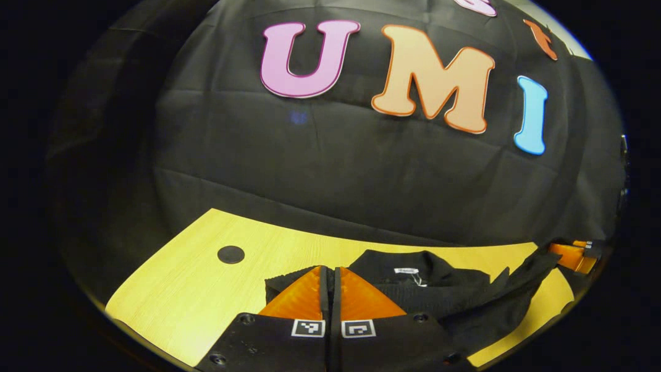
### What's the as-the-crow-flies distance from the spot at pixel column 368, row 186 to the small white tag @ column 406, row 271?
275 millimetres

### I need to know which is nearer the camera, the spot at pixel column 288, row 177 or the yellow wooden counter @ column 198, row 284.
The yellow wooden counter @ column 198, row 284 is closest.

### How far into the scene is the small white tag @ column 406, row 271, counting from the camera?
I'd estimate 332 millimetres.

